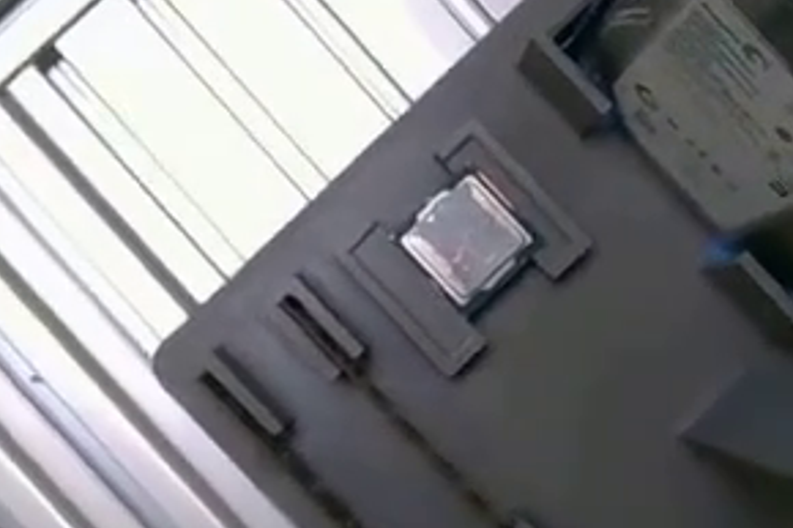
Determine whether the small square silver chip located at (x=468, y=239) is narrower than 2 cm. No
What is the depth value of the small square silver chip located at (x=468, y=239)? 35.0 cm
